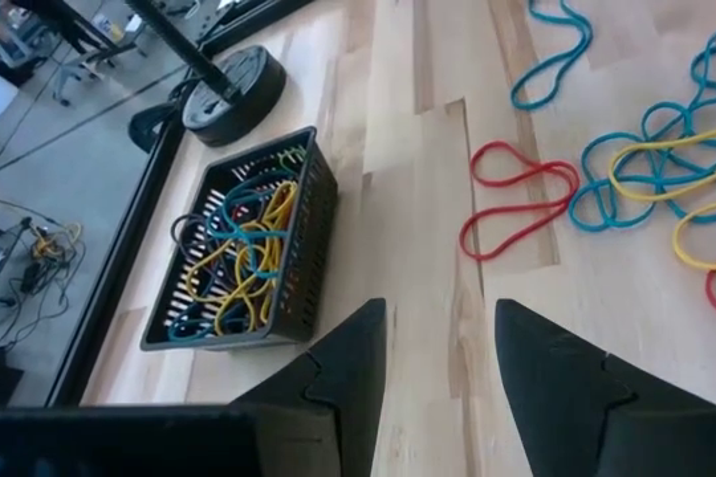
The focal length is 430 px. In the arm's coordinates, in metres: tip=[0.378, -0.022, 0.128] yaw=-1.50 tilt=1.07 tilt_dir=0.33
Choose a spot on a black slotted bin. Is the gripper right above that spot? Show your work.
Black slotted bin: pixel (288, 329)
Going straight down, the gripper lands at: (536, 430)
Error right in the picture ~ -0.124 m
Error up in the picture ~ 0.061 m
Picture right, in the arm's axes = (cos(yaw), sin(yaw)) = (cos(-1.50), sin(-1.50)) = (0.071, -0.997)
Picture up, in the arm's axes = (-sin(yaw), cos(yaw)) = (0.997, 0.071)
Move = error right * picture right + error up * picture up = -0.124 * (0.071, -0.997) + 0.061 * (0.997, 0.071) = (0.052, 0.128) m
Target = tip + move = (0.378, -0.022) + (0.052, 0.128) = (0.430, 0.106) m
Distance to move = sqrt(0.052**2 + 0.128**2) = 0.138 m
Lined up (within 0.02 m)? 0.138 >= 0.02, so no
